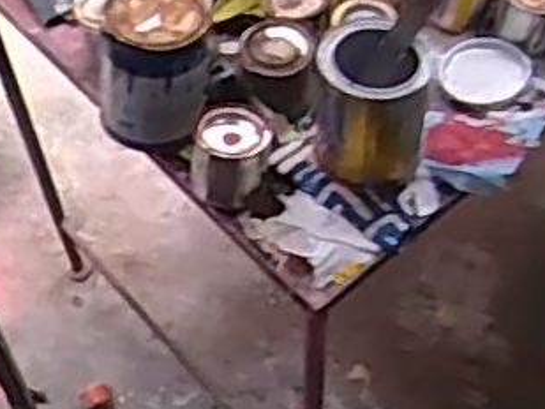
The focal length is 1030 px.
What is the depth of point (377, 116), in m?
0.944
